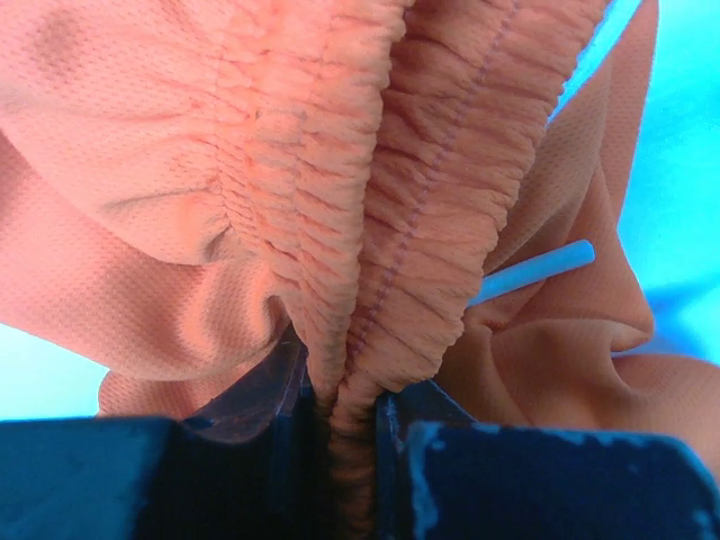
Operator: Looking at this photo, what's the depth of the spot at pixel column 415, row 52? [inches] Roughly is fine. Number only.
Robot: 3
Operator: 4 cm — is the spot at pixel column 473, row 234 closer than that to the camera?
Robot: nope
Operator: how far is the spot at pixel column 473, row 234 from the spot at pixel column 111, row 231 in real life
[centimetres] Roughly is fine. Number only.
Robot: 9
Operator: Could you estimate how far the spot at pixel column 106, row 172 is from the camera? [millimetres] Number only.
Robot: 107
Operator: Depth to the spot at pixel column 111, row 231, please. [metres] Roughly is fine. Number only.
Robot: 0.12
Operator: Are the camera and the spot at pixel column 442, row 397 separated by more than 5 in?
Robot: nope
